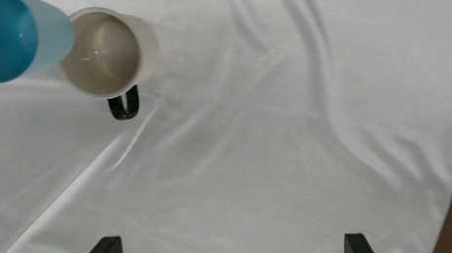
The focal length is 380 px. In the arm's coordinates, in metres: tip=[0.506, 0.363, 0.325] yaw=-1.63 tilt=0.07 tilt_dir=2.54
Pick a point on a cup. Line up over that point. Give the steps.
Cup: pixel (5, 30)
Spot straight below the gripper: (257, 106)
Error right in the image ≈ -0.207 m
Error up in the image ≈ 0.098 m
Image right, in the arm's axes = (cos(yaw), sin(yaw)) = (cos(-1.63), sin(-1.63)) = (-0.059, -0.998)
Image up, in the arm's axes = (-sin(yaw), cos(yaw)) = (0.998, -0.059)
Move = error right × image right + error up × image up = -0.207 × (-0.059, -0.998) + 0.098 × (0.998, -0.059) = (0.110, 0.201) m
Goal = tip + move = (0.506, 0.363) + (0.110, 0.201) = (0.616, 0.564) m
Length of the move = √(0.110² + 0.201²) = 0.229 m
Already lined up (within 0.02 m)? 0.229 ≥ 0.02, so no
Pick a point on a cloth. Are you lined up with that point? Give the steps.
Cloth: pixel (335, 64)
Spot straight below the gripper: (257, 106)
Error right in the image ≈ 0.100 m
Error up in the image ≈ 0.054 m
Image right, in the arm's axes = (cos(yaw), sin(yaw)) = (cos(-1.63), sin(-1.63)) = (-0.059, -0.998)
Image up, in the arm's axes = (-sin(yaw), cos(yaw)) = (0.998, -0.059)
Move = error right × image right + error up × image up = 0.100 × (-0.059, -0.998) + 0.054 × (0.998, -0.059) = (0.048, -0.103) m
Goal = tip + move = (0.506, 0.363) + (0.048, -0.103) = (0.554, 0.260) m
Length of the move = √(0.048² + (-0.103)²) = 0.114 m
Lined up (within 0.02 m)? 0.114 ≥ 0.02, so no
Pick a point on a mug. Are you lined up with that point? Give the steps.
Mug: pixel (107, 52)
Spot straight below the gripper: (257, 106)
Error right in the image ≈ -0.185 m
Error up in the image ≈ 0.072 m
Image right, in the arm's axes = (cos(yaw), sin(yaw)) = (cos(-1.63), sin(-1.63)) = (-0.059, -0.998)
Image up, in the arm's axes = (-sin(yaw), cos(yaw)) = (0.998, -0.059)
Move = error right × image right + error up × image up = -0.185 × (-0.059, -0.998) + 0.072 × (0.998, -0.059) = (0.083, 0.180) m
Goal = tip + move = (0.506, 0.363) + (0.083, 0.180) = (0.589, 0.543) m
Length of the move = √(0.083² + 0.180²) = 0.198 m
Lined up (within 0.02 m)? 0.198 ≥ 0.02, so no
